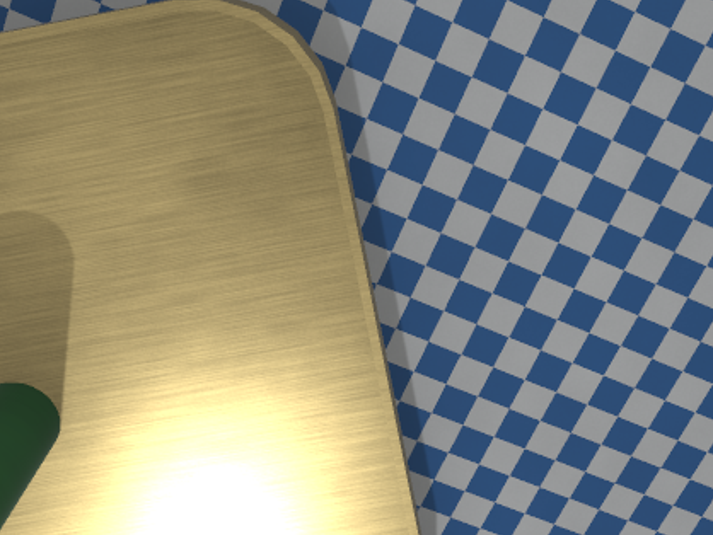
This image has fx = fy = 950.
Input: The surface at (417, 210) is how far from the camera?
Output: Approximately 28.3 cm
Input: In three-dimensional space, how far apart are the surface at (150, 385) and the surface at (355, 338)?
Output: Approximately 6.6 cm
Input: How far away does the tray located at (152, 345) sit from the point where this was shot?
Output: Approximately 29.5 cm
